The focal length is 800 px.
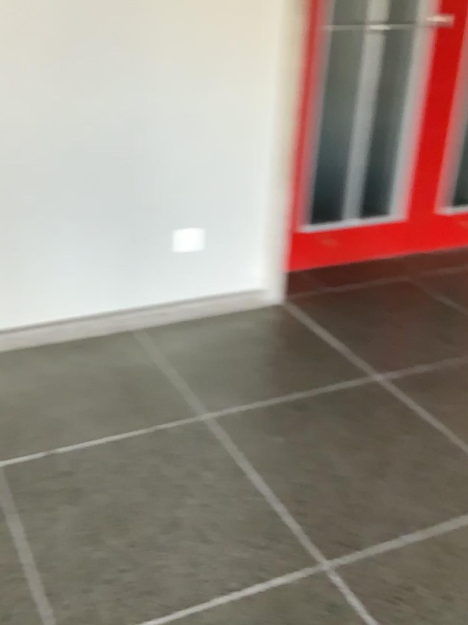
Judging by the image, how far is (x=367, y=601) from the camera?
1941mm

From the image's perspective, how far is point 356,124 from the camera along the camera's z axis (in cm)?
351

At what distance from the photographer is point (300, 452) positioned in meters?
2.45

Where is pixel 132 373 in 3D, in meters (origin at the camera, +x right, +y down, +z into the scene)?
(-0.35, 0.21, 2.79)

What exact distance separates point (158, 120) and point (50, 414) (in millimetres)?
1087

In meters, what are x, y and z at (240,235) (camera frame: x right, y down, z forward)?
(0.03, -0.30, 3.17)

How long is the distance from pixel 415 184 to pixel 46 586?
259cm

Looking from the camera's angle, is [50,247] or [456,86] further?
[456,86]

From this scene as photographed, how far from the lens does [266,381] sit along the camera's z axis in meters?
2.81

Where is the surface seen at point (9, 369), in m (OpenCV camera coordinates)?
(-0.78, 0.20, 2.75)

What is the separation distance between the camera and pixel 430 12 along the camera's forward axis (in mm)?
3423

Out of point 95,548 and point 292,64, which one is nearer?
point 95,548

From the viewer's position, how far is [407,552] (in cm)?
210

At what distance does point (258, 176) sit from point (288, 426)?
3.35 feet

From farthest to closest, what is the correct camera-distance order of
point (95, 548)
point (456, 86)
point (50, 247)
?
point (456, 86) > point (50, 247) > point (95, 548)

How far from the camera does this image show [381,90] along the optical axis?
3516mm

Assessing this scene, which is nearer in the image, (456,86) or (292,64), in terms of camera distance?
(292,64)

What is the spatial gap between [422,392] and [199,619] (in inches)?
50.3

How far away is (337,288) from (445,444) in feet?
3.78

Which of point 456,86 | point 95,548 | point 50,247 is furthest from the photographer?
point 456,86

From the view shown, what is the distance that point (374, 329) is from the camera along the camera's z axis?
127 inches

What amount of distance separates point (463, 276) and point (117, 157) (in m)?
1.82

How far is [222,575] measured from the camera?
1.98m
